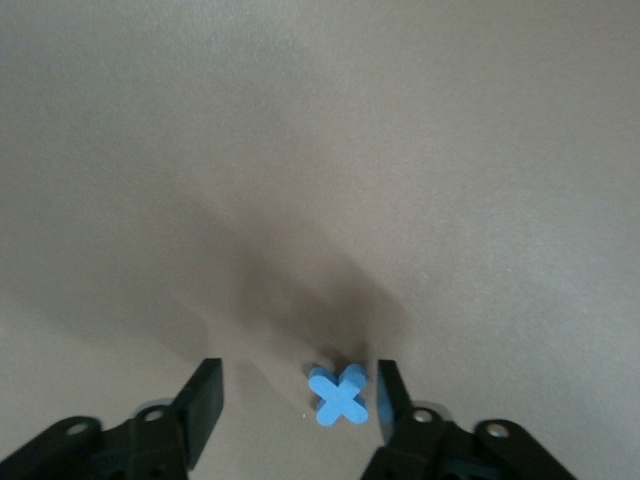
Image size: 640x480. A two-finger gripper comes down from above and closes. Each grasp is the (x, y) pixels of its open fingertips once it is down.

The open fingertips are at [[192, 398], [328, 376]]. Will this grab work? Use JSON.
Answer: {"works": false, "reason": "finger_hits_object"}

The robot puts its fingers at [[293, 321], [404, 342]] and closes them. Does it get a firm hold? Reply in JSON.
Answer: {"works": false, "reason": "misses"}

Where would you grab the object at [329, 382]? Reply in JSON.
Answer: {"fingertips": [[285, 391], [392, 389]]}

